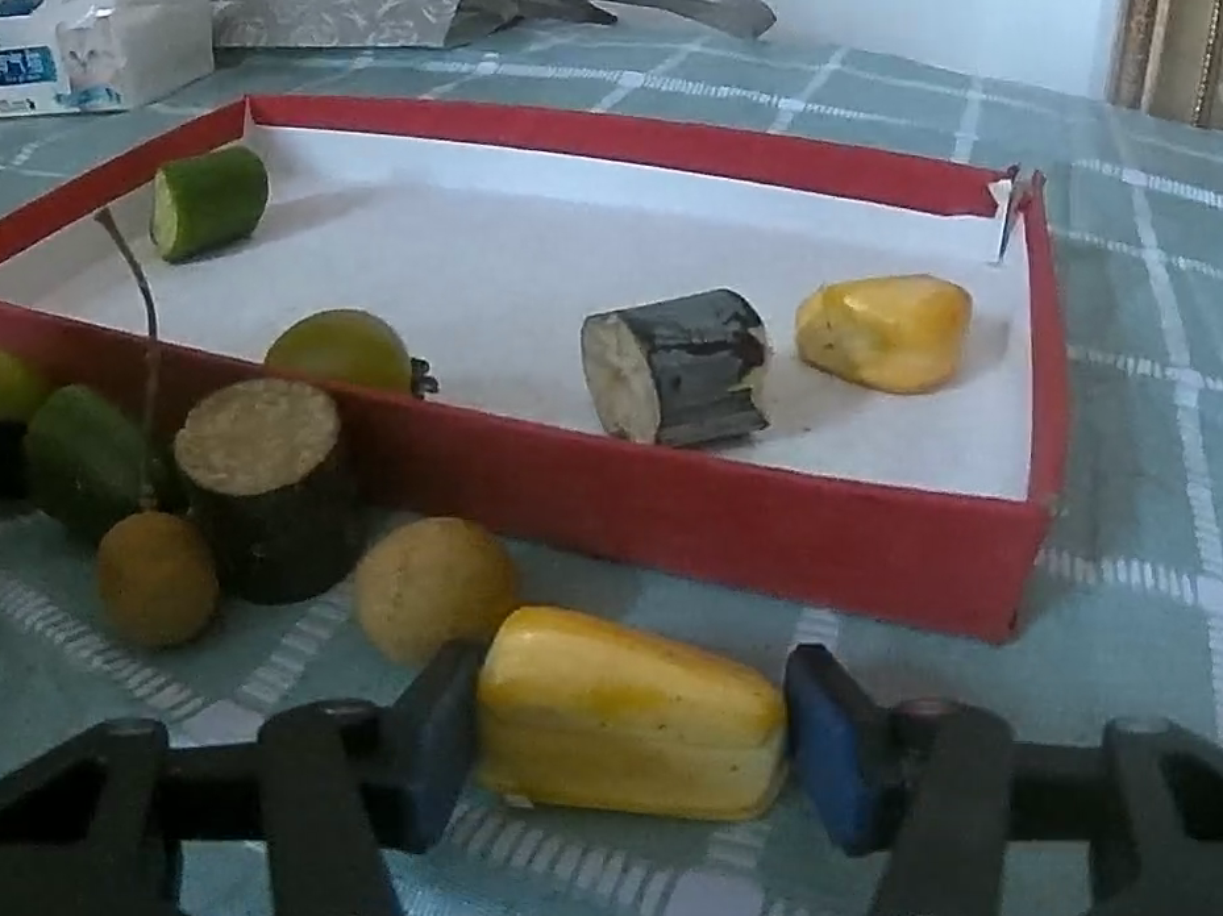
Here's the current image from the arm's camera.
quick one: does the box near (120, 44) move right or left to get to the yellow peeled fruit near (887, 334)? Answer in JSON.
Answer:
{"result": "right"}
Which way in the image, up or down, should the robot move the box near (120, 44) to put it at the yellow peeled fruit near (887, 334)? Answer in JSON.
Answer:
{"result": "down"}
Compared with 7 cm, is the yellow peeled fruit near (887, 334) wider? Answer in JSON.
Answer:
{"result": false}
